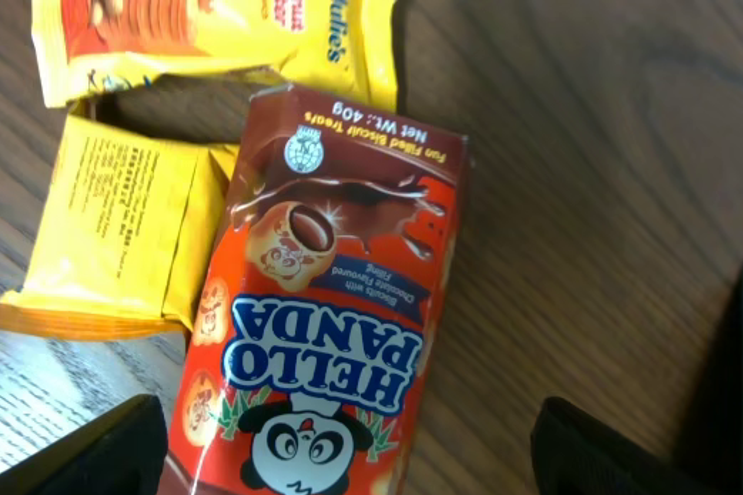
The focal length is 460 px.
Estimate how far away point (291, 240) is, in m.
0.136
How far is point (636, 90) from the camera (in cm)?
20.4
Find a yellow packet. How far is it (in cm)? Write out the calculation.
Location: (111, 43)
Endpoints: (37, 55), (391, 55)
Size in pixels = 391 - 37 = 354 px
Physical size ≈ 11.8 cm
Distance from the camera = focal length · physical size / size in pixels = 460 · 11.8 / 354 = 15.3 cm
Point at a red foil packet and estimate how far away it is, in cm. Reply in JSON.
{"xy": [321, 301], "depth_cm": 13.6}
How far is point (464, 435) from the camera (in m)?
0.189
